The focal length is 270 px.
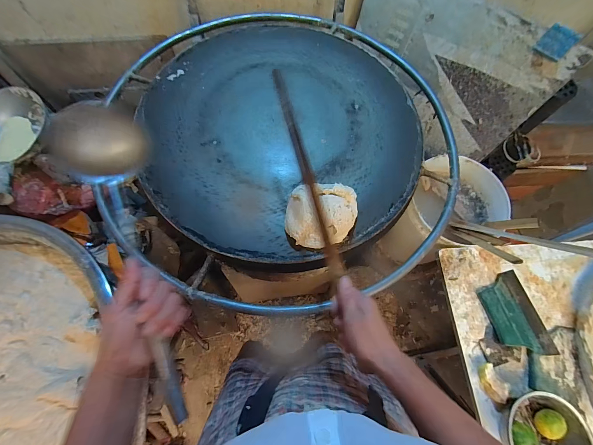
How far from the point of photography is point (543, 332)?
0.639m

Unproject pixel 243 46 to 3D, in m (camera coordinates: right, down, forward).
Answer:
(-0.138, -0.454, 0.708)

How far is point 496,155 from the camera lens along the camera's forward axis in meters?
1.014

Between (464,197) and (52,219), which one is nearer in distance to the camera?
(52,219)

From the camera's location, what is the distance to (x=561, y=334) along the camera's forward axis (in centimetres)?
65.8

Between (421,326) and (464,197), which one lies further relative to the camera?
(421,326)

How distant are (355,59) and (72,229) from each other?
859 millimetres

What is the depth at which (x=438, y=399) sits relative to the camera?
0.318m

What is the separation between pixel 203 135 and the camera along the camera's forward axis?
600 mm

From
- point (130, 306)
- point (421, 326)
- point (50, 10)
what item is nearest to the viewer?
point (130, 306)

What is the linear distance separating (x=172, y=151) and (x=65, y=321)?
1.295 ft

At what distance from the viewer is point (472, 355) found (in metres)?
0.624

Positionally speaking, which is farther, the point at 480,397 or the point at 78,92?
the point at 78,92

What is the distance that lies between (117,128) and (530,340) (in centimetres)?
89.8

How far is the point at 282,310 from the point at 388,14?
92.8 cm

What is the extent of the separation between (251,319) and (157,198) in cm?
89.4

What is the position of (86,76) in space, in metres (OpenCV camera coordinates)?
(-0.746, -0.516, 0.972)

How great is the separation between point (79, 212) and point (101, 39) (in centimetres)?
59.0

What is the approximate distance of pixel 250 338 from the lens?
4.177 ft

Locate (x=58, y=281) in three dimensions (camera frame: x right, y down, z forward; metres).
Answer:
(-0.487, 0.120, 0.560)

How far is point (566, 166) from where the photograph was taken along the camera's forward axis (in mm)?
1110

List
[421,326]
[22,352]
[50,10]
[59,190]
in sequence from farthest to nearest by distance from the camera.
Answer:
[421,326] → [50,10] → [59,190] → [22,352]

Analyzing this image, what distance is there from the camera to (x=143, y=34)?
2.936 ft
